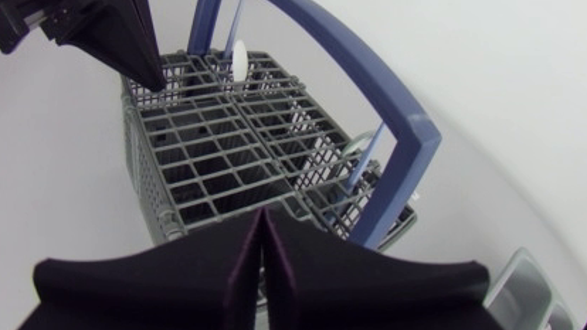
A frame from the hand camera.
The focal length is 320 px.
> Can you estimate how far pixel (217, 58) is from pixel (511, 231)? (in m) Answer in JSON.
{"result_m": 0.50}
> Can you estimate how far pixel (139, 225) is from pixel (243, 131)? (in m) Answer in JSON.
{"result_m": 0.14}
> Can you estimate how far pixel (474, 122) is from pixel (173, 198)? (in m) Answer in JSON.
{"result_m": 0.61}
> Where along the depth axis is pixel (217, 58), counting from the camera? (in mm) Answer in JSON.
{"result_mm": 271}
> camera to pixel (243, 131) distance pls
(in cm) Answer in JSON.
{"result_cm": 21}
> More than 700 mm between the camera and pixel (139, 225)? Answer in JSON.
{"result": false}
